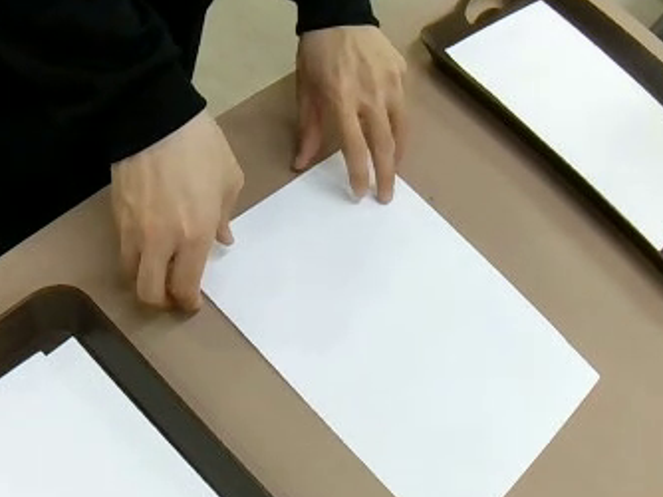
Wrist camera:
Could you tell me how far apart pixel column 523, row 382 and pixel column 364, row 382 really are? A rough figure will do.
Answer:
137mm
For pixel column 562, row 173 and pixel column 616, row 370, which is farther from the camera?
Answer:
Pixel column 562, row 173
Can you measure pixel column 562, row 173 to pixel column 513, row 58? A rough figure will do.
Answer:
156mm
What distance is pixel column 636, row 309 from the camera at? A rough figure will do.
Answer:
633mm
Please tell me the depth of pixel column 320, row 390 as seen from the camera. A rough figure will do.
Answer:
508mm
